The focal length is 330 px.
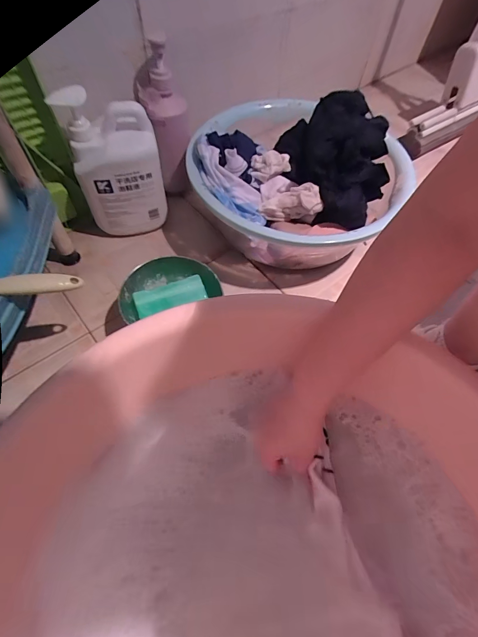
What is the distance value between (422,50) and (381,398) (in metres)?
1.171

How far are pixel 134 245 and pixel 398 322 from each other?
502 mm

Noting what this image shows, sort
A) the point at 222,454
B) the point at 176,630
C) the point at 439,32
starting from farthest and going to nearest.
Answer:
1. the point at 439,32
2. the point at 222,454
3. the point at 176,630

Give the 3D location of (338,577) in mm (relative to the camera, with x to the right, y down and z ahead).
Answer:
(99, 257, 331)

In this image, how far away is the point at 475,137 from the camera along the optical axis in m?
0.228

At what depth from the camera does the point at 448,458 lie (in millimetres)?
377

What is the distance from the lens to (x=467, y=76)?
2.444 ft

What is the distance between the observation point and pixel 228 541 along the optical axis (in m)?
0.340

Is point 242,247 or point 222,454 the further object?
point 242,247

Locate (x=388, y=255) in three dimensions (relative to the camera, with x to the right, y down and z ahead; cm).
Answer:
(12.3, -5.2, 27.5)

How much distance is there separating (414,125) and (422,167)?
0.105m

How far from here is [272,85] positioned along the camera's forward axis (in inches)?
40.40

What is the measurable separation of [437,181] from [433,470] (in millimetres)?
310

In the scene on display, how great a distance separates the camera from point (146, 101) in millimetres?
554

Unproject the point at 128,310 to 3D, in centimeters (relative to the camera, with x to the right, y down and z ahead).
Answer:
(-16.9, -1.3, 50.9)

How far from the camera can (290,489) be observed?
14.45 inches

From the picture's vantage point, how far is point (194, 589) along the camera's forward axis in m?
0.315

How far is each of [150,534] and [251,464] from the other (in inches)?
4.90

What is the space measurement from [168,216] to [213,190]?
0.159 meters

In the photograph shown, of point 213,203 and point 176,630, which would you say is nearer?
point 176,630

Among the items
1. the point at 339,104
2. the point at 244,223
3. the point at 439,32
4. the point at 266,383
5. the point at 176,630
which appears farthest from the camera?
the point at 439,32

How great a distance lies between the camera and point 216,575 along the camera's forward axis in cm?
32.3

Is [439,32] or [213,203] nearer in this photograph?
[213,203]
